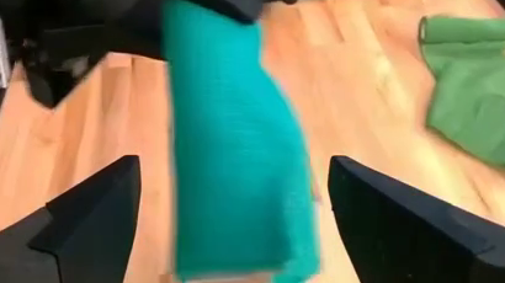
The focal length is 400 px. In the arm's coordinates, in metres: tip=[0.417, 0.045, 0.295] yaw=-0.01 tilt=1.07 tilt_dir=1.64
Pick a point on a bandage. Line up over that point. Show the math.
Bandage: pixel (228, 151)
Spot straight below the gripper: (238, 170)
Error right in the image ≈ -0.002 m
Error up in the image ≈ -0.002 m
Image right, in the arm's axes = (cos(yaw), sin(yaw)) = (cos(-0.01), sin(-0.01)) = (1.000, -0.010)
Image up, in the arm's axes = (-sin(yaw), cos(yaw)) = (0.010, 1.000)
Move = error right · image right + error up · image up = -0.002 · (1.000, -0.010) + (-0.002) · (0.010, 1.000) = (-0.002, -0.002) m
New position = tip + move = (0.417, 0.045) + (-0.002, -0.002) = (0.415, 0.043) m
Distance to move = √((-0.002)² + (-0.002)²) = 0.003 m
Already lined up (within 0.02 m)? 0.003 < 0.02, so yes
